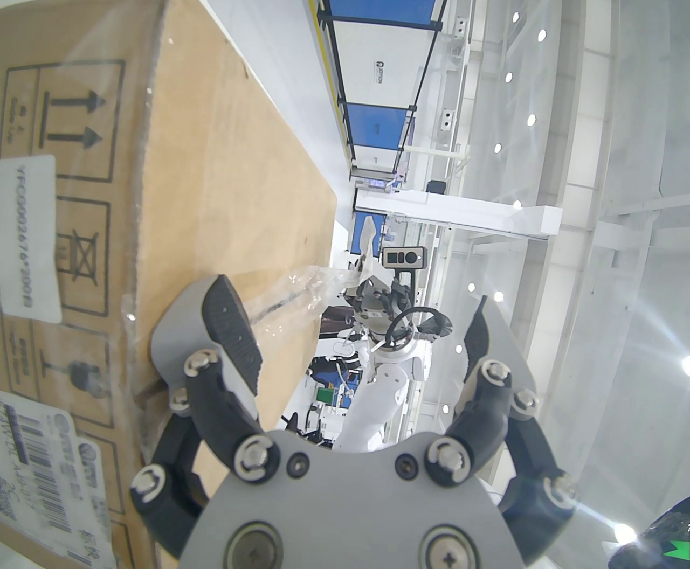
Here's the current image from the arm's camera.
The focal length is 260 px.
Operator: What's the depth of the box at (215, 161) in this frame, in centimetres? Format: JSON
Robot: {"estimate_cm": 9.4}
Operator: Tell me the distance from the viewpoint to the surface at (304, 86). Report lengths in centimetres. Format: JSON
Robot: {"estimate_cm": 229.3}
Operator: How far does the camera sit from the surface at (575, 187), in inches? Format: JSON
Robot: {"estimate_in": 166.5}
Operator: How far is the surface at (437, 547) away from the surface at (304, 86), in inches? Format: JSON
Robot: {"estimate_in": 116.4}
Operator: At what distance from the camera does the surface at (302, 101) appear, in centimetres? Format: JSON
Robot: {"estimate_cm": 231.1}
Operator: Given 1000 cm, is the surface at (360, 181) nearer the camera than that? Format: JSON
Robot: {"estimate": true}
